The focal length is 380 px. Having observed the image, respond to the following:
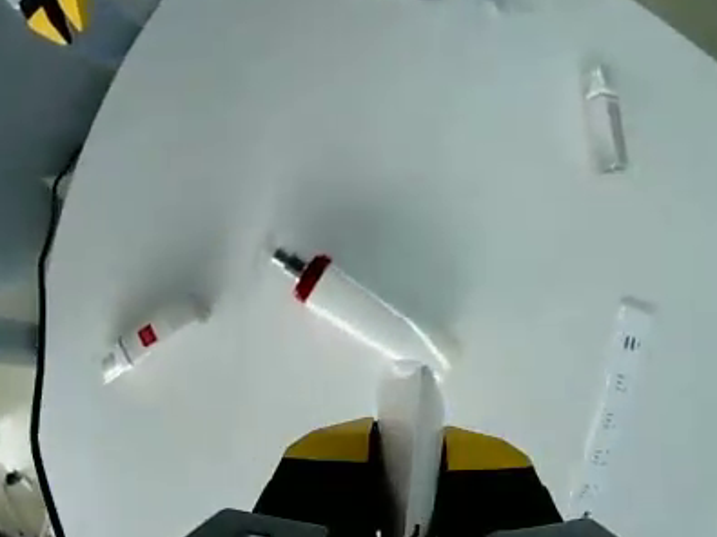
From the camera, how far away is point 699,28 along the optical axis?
3.929ft

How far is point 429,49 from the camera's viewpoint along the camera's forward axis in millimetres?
317

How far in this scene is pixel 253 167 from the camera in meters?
0.305

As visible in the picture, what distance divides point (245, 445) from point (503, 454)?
0.269 metres

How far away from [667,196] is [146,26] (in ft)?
2.005

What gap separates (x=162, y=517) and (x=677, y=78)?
2.635 feet

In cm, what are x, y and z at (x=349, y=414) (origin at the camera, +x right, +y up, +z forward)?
(-0.9, -11.9, 29.9)

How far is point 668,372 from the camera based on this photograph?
31.3 centimetres

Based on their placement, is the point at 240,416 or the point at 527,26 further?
the point at 527,26

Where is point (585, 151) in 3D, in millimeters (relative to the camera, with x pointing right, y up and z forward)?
(222, 116, 320)

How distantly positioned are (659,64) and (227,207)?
0.543m

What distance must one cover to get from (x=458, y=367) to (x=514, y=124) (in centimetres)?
22.6

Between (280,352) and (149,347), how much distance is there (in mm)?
108

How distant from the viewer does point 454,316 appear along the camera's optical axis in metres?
0.306

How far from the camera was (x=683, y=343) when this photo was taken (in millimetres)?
316

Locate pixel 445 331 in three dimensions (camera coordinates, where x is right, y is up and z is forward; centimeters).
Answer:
(7.0, -5.2, 30.5)

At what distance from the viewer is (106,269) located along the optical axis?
29.6 centimetres

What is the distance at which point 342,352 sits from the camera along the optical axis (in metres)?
0.301

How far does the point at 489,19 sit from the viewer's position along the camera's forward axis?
0.322 meters
